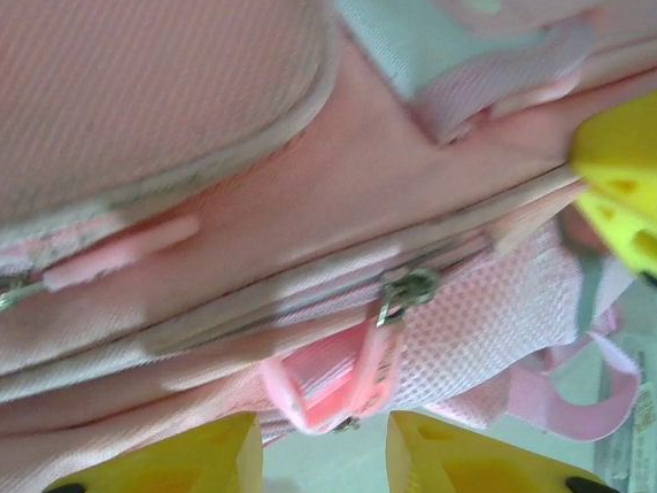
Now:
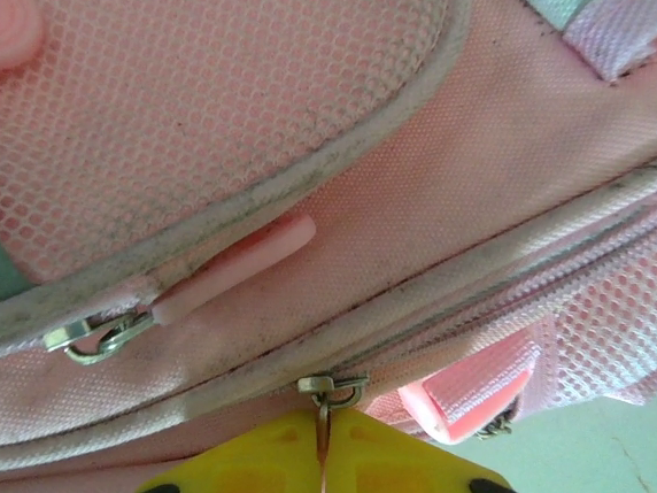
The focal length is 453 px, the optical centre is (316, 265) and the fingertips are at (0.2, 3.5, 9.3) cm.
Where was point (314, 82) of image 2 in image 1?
[205, 106]
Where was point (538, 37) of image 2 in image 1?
[390, 107]
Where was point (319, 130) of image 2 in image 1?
[205, 143]
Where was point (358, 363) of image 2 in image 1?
[226, 340]
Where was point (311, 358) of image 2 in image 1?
[186, 333]
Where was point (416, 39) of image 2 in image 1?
[290, 86]
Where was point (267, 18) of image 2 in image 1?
[174, 53]
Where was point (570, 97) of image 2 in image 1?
[410, 154]
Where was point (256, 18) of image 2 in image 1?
[166, 51]
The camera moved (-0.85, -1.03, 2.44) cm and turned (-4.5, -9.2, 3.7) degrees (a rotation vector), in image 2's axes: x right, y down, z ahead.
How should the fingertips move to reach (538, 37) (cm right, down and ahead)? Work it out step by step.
Same point in image 1: (390, 107)
Lens distortion: small
Without the rotation = (390, 107) rotated by (4.5, 9.2, -3.7) degrees = (459, 51)
Disparity in x = 459 - 538 = -79 px
Pixels from centre = 459 - 316 = 143 px
Depth = (focal length · move right - pixels from centre · move ahead) / disparity = (453 · (-0.85) - 143 · 2.44) / (-79) = (-385.05 - 348.92) / (-79) = -733.97 / (-79) = 9.3 cm
Right of the camera = (x - centre x) · depth / focal length = (538 - 316) · 9.3 / 453 = 4.6 cm
Down from the camera = (y - centre y) · depth / focal length = (37 - 265) · 9.3 / 453 = -4.7 cm
From the fingertips = (right, down, depth) - fingertips = (4.6, -4.7, 9.3) - (0.2, 3.5, 9.3) = (4.4, -8.2, 0.0) cm
Between the fingers? no
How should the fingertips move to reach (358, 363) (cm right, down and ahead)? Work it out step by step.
Same point in image 1: (226, 340)
Lens distortion: small
Without the rotation = (226, 340) rotated by (4.5, 9.2, -3.7) degrees = (304, 306)
Disparity in y = 306 - 363 = -57 px
Pixels from centre = 306 - 265 = 41 px
Depth = (focal length · move down - pixels from centre · move ahead) / disparity = (453 · (-1.03) - 41 · 2.44) / (-57) = (-466.59 - 100.04) / (-57) = -566.63 / (-57) = 9.9 cm
Right of the camera = (x - centre x) · depth / focal length = (358 - 316) · 9.9 / 453 = 0.9 cm
Down from the camera = (y - centre y) · depth / focal length = (363 - 265) · 9.9 / 453 = 2.1 cm
From the fingertips = (right, down, depth) - fingertips = (0.9, 2.1, 9.9) - (0.2, 3.5, 9.3) = (0.7, -1.4, 0.6) cm
Between the fingers? maybe
